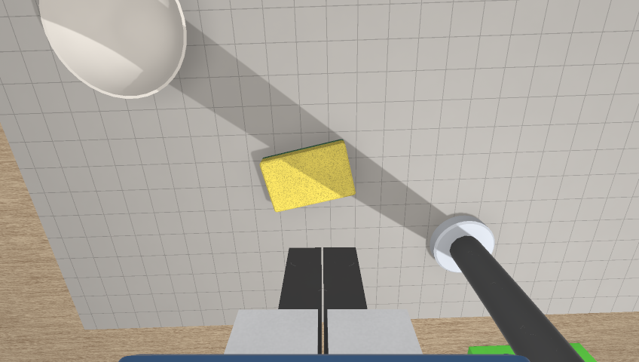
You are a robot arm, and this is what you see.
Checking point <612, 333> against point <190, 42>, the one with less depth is point <190, 42>.
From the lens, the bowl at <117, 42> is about 36.2 cm away.
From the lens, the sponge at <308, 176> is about 40.3 cm away.
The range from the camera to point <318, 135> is 40.9 cm.
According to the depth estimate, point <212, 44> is 36.8 cm from the camera.
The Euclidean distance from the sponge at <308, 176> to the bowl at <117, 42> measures 27.7 cm.
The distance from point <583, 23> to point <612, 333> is 218.3 cm.
